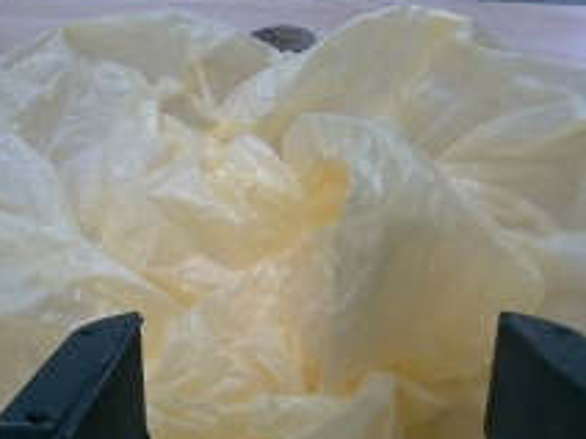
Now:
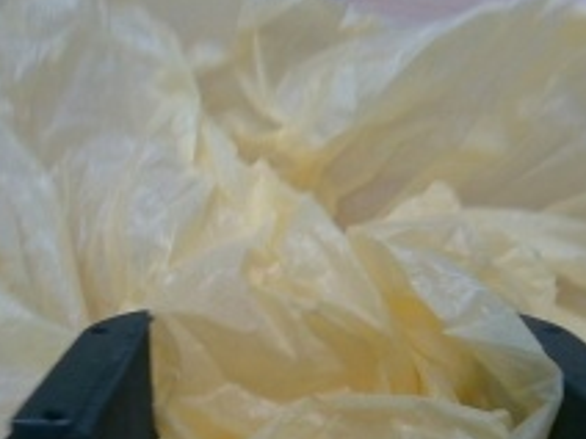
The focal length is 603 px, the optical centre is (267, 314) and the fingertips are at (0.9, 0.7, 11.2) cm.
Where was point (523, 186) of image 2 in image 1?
[423, 153]
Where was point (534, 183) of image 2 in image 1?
[426, 145]
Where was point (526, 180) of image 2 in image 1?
[420, 144]
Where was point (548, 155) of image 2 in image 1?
[436, 125]
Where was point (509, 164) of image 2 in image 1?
[405, 135]
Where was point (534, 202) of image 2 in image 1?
[429, 156]
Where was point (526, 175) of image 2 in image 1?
[419, 140]
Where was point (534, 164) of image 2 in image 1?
[423, 132]
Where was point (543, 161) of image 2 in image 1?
[433, 130]
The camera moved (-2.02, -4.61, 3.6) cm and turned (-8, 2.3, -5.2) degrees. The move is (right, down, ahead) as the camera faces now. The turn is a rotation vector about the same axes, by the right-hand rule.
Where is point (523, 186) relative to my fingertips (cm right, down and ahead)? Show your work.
Match in image 1: (423, 153)
Lens distortion: small
Corrected for the turn = (423, 153) rotated by (8, -2.3, 5.2) degrees = (422, 76)
Parallax in y = 76 - 186 = -110 px
Pixels from centre = 76 - 314 = -238 px
Depth = (focal length * move down - pixels from centre * move ahead) / parallax = (603 * (-4.61) - (-238) * 3.6) / (-110) = (-2779.83 - (-856.8)) / (-110) = -1923.03 / (-110) = 17.5 cm
Right of the camera = (x - centre x) * depth / focal length = (523 - 267) * 17.5 / 603 = 7.4 cm
Down from the camera = (y - centre y) * depth / focal length = (186 - 314) * 17.5 / 603 = -3.7 cm
From the fingertips = (right, down, depth) - fingertips = (7.4, -3.7, 17.5) - (0.9, 0.7, 11.2) = (6.5, -4.4, 6.3) cm
Between the fingers? no
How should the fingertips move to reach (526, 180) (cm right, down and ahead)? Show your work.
Match in image 1: (420, 144)
Lens distortion: small
Corrected for the turn = (420, 144) rotated by (8, -2.3, 5.2) degrees = (421, 66)
Parallax in y = 66 - 180 = -114 px
Pixels from centre = 66 - 314 = -248 px
Depth = (focal length * move down - pixels from centre * move ahead) / parallax = (603 * (-4.61) - (-248) * 3.6) / (-114) = (-2779.83 - (-892.8)) / (-114) = -1887.03 / (-114) = 16.6 cm
Right of the camera = (x - centre x) * depth / focal length = (526 - 267) * 16.6 / 603 = 7.1 cm
Down from the camera = (y - centre y) * depth / focal length = (180 - 314) * 16.6 / 603 = -3.7 cm
From the fingertips = (right, down, depth) - fingertips = (7.1, -3.7, 16.6) - (0.9, 0.7, 11.2) = (6.2, -4.4, 5.4) cm
Between the fingers? no
